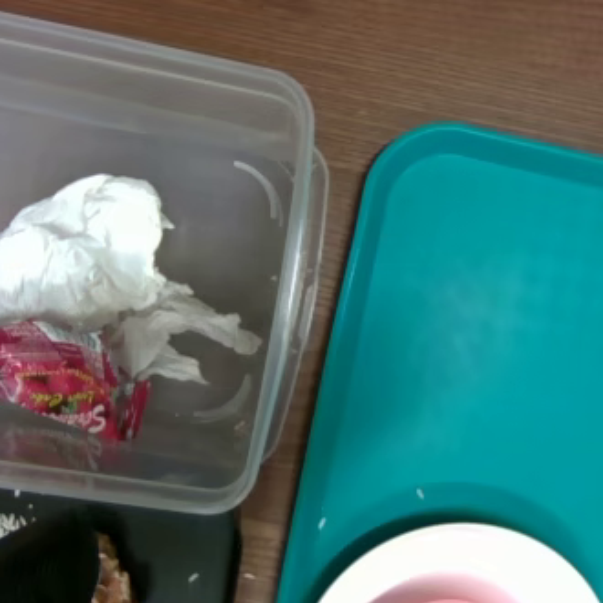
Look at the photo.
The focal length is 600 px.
Is the gripper currently to the right of the red wrapper, so that it must move left?

yes

The teal tray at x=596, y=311: left or right of the hand? Reply in plain English.

Pretty sure it's right.

What's the depth of the teal tray in this frame? Reply in plain English.

Its depth is about 35.7cm.

